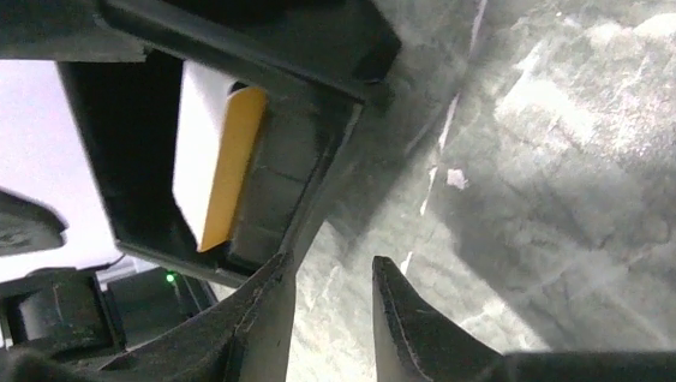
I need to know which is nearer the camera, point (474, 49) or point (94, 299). point (474, 49)
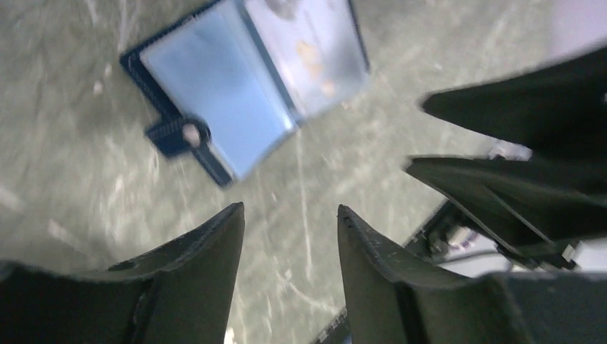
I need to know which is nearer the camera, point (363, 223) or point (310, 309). point (363, 223)
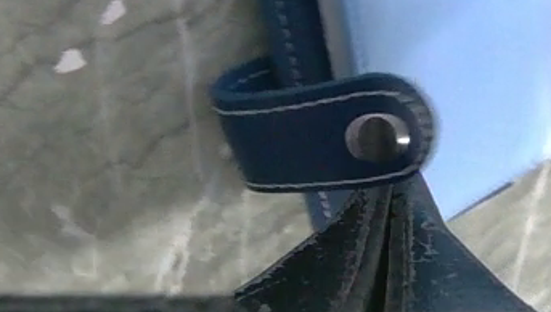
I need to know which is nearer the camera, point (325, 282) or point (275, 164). point (325, 282)
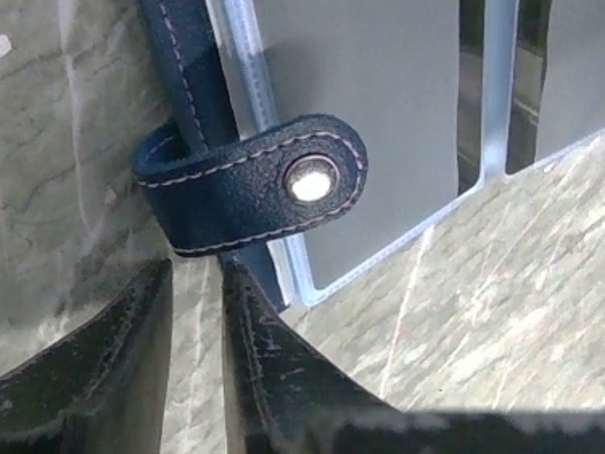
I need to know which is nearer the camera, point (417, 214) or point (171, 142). point (171, 142)
